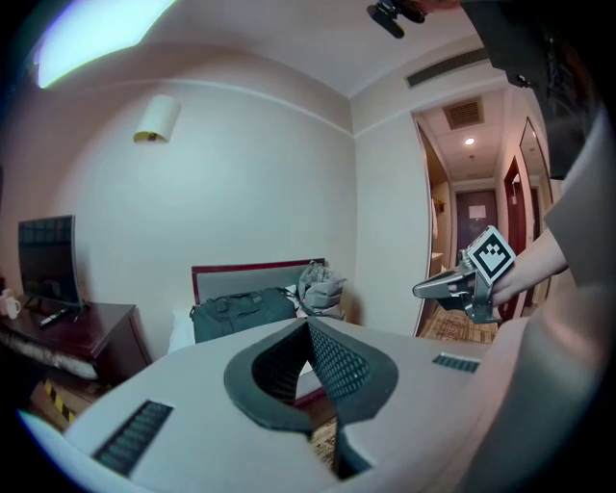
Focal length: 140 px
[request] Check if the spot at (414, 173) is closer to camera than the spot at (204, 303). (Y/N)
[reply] N.
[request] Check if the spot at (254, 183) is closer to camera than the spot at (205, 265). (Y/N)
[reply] N.
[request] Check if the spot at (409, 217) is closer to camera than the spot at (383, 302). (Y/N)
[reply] Y.
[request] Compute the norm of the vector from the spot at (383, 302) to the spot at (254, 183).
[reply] 55 in.
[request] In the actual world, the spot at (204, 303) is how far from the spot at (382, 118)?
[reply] 79 in.
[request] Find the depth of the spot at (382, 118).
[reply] 41 in.
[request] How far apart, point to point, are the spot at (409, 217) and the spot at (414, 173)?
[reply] 14 in.
